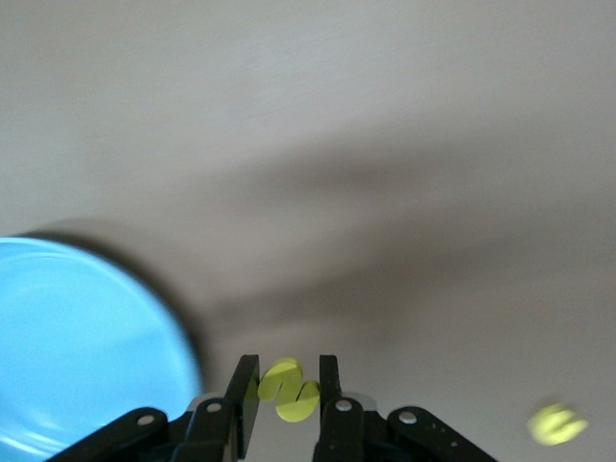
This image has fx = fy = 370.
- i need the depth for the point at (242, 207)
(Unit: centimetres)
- 23.1cm.
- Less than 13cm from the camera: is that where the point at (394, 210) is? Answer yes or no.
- No.
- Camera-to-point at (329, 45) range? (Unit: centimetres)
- 20.3cm.
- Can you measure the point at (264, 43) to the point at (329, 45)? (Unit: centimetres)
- 3.6cm.
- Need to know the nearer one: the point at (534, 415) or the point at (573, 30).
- The point at (573, 30).
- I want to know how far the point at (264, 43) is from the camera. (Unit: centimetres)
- 20.4cm.
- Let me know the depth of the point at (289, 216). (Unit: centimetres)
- 23.1cm.
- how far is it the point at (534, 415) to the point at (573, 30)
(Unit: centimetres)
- 24.8cm.
